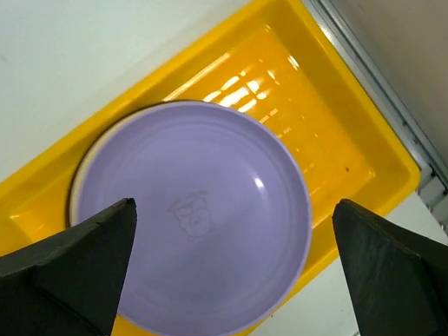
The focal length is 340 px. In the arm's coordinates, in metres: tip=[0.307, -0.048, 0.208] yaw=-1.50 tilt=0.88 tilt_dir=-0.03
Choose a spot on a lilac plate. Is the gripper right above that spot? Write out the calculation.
Lilac plate: pixel (190, 222)
Going straight down, the gripper lands at: (216, 185)
Error right in the image ≈ -0.022 m
Error up in the image ≈ -0.032 m
Image right, in the arm's axes = (cos(yaw), sin(yaw)) = (cos(-1.50), sin(-1.50)) = (0.071, -0.997)
Image up, in the arm's axes = (-sin(yaw), cos(yaw)) = (0.997, 0.071)
Move = error right · image right + error up · image up = -0.022 · (0.071, -0.997) + (-0.032) · (0.997, 0.071) = (-0.033, 0.020) m
Target = tip + move = (0.307, -0.048) + (-0.033, 0.020) = (0.274, -0.028) m
Length of the move = √((-0.033)² + 0.020²) = 0.039 m
Lined up (within 0.02 m)? 0.039 ≥ 0.02, so no
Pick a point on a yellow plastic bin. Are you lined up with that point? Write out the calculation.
Yellow plastic bin: pixel (329, 119)
Going straight down, the gripper lands at: (216, 185)
Error right in the image ≈ 0.132 m
Error up in the image ≈ 0.067 m
Image right, in the arm's axes = (cos(yaw), sin(yaw)) = (cos(-1.50), sin(-1.50)) = (0.071, -0.997)
Image up, in the arm's axes = (-sin(yaw), cos(yaw)) = (0.997, 0.071)
Move = error right · image right + error up · image up = 0.132 · (0.071, -0.997) + 0.067 · (0.997, 0.071) = (0.076, -0.127) m
Target = tip + move = (0.307, -0.048) + (0.076, -0.127) = (0.383, -0.175) m
Length of the move = √(0.076² + (-0.127)²) = 0.148 m
Lined up (within 0.02 m)? 0.148 ≥ 0.02, so no
